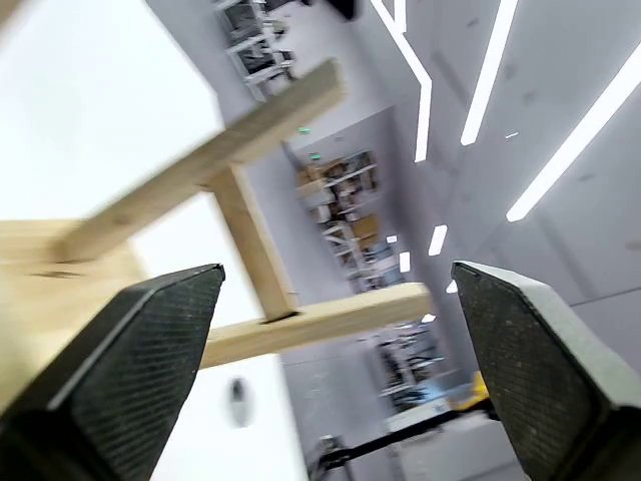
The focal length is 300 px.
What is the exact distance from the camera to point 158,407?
0.217ft

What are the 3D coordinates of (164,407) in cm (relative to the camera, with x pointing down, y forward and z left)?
(3.4, 6.8, 3.8)

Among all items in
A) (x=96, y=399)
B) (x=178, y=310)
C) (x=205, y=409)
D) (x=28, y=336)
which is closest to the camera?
(x=96, y=399)

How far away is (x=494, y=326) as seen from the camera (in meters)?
0.075

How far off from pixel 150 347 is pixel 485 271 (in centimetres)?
8.2

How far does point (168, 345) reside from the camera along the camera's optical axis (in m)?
0.069

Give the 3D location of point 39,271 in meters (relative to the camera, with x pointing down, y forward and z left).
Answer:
(0.010, 0.179, 0.175)

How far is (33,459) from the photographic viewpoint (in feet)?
0.141

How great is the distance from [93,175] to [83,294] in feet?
0.470

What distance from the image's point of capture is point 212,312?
9.5cm

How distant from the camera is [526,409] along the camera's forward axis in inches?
2.53

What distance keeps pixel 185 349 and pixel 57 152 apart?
28.3 centimetres

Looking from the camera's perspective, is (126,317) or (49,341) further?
(49,341)

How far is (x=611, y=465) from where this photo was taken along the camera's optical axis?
47mm

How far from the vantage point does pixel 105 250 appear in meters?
0.225

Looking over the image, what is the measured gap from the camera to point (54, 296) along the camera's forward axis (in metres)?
0.182

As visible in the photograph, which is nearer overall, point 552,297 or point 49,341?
point 552,297

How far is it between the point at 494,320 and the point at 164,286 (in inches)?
3.08

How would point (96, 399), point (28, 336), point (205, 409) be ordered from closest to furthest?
point (96, 399)
point (28, 336)
point (205, 409)

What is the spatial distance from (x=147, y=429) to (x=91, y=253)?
21.0cm

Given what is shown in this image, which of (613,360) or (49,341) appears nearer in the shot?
(613,360)

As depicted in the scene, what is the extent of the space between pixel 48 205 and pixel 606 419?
32.1cm

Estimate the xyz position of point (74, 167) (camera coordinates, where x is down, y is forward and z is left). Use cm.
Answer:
(-7.6, 26.5, 22.7)
